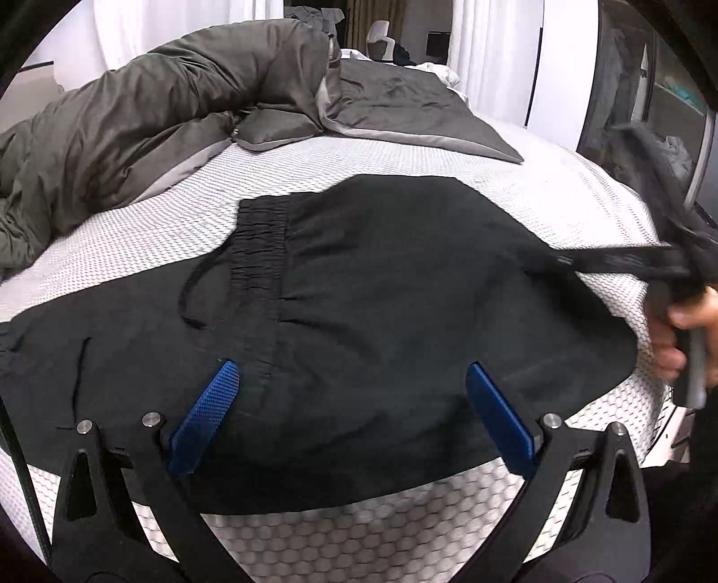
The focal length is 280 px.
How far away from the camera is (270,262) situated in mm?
215

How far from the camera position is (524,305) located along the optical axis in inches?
7.49

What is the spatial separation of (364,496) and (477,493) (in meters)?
0.062

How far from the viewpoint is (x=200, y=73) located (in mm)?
422

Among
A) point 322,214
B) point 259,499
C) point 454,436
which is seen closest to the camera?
point 259,499

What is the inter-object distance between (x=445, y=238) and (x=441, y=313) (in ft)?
0.250

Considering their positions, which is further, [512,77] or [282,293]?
[512,77]

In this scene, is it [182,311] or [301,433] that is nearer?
[301,433]

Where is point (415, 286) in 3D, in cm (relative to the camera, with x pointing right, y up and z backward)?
(4.8, -0.1, -20.0)

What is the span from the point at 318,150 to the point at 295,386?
47.3cm

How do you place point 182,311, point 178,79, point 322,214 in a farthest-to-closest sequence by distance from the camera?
point 178,79 → point 322,214 → point 182,311

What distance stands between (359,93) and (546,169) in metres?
0.521

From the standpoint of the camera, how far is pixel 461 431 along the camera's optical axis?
0.132m

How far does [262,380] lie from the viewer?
6.00 inches

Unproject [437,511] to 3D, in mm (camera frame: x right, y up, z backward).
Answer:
(45, -117, -103)

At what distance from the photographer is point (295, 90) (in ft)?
1.688

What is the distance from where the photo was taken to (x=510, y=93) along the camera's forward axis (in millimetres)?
1369

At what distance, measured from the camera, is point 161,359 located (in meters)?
0.160

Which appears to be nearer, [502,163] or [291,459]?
[291,459]

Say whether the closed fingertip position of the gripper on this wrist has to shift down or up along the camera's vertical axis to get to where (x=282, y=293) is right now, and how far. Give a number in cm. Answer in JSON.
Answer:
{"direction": "up", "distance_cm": 2.9}

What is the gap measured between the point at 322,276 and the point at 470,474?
168 mm

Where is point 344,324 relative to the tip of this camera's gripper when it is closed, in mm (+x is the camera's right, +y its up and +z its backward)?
(-3, 9, -48)

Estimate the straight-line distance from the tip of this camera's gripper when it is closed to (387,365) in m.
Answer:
0.040

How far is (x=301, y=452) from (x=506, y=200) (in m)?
0.409

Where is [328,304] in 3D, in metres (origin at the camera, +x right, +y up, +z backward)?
(-0.015, -0.013, -0.190)

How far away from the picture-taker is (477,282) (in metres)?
0.201

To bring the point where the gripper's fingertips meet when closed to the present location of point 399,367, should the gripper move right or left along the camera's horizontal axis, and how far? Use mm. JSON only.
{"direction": "right", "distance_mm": 30}
